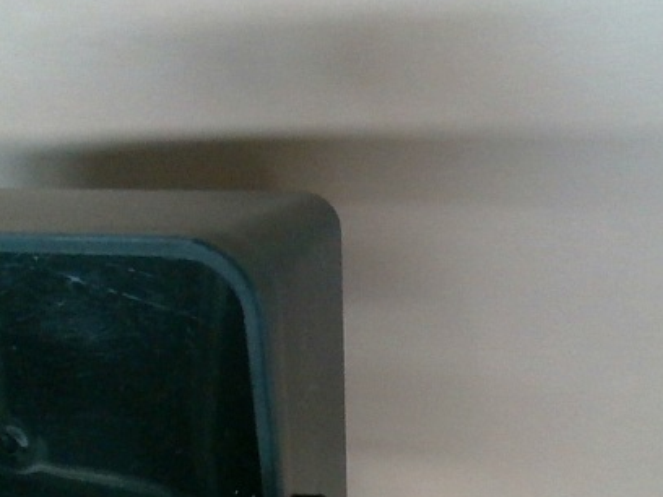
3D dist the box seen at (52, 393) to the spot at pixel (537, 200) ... 24.3 cm
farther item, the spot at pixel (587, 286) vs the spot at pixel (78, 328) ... the spot at pixel (587, 286)
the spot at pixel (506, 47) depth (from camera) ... 28.8 cm
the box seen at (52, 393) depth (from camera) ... 27.7 cm
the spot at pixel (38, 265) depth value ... 25.2 cm
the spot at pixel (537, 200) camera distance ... 30.6 cm
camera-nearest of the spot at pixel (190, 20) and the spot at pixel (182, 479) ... the spot at pixel (182, 479)
